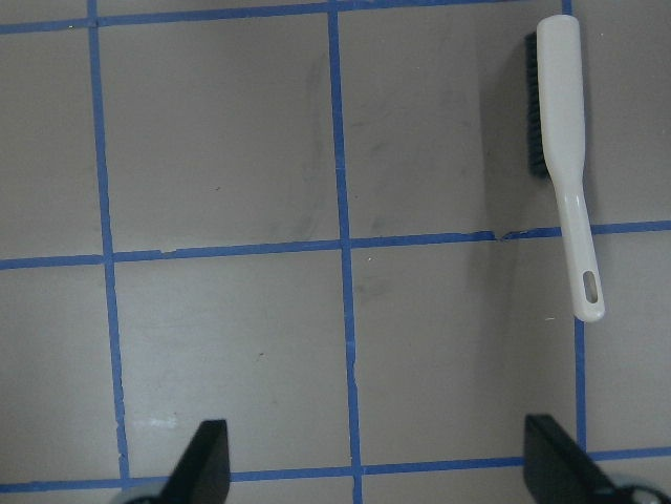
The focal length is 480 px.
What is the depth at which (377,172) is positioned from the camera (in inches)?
19.50

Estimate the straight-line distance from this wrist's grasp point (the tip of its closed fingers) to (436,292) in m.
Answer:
0.353

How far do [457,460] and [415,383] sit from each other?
9.4 centimetres

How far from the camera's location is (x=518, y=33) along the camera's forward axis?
19.19 inches

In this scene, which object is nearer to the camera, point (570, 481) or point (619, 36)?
point (570, 481)

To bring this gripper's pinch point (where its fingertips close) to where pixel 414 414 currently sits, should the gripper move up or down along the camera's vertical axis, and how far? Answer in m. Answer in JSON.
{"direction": "down", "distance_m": 0.113}

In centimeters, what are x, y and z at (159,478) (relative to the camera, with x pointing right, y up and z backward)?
(-19.3, -24.3, -51.2)

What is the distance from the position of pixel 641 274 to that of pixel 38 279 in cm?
62.5

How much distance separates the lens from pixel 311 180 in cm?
49.6

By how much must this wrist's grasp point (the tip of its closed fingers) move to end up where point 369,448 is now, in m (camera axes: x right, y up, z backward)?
(0.018, -0.151, -0.350)

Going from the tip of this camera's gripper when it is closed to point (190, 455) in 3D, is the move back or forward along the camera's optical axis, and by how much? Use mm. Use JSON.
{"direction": "back", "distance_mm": 37}

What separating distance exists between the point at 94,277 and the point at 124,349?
0.263ft

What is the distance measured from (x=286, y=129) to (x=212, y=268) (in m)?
0.161

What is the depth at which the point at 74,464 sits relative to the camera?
511 mm

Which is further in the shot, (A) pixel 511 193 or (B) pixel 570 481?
(A) pixel 511 193

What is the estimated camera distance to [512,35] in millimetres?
488

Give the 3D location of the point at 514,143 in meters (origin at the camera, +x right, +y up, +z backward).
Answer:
(0.176, 0.107, -0.494)

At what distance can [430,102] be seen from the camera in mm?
491

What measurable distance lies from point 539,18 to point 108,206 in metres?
0.477

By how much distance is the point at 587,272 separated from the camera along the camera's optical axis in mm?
422

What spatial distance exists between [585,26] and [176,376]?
0.551 metres

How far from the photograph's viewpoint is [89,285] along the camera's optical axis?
1.644 feet

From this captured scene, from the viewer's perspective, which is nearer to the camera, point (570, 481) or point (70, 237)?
point (570, 481)

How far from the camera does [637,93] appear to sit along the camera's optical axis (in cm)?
49.0

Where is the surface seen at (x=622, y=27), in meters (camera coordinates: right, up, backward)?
(0.284, 0.223, -0.487)
